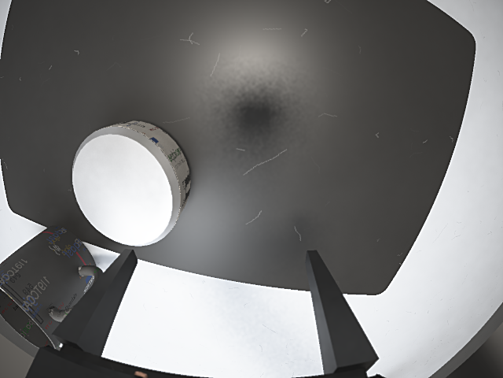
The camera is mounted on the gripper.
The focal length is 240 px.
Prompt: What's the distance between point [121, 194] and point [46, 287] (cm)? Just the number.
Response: 11.2

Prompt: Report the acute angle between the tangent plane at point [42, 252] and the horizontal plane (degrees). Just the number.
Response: 87

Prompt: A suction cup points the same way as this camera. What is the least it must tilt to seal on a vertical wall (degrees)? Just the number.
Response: 68

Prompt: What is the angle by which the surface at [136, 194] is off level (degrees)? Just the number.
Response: 0

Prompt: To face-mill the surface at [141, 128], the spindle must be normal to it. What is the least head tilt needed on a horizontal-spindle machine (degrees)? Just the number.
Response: 1

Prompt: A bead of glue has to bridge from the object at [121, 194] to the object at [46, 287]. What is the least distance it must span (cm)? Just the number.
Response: 4.2

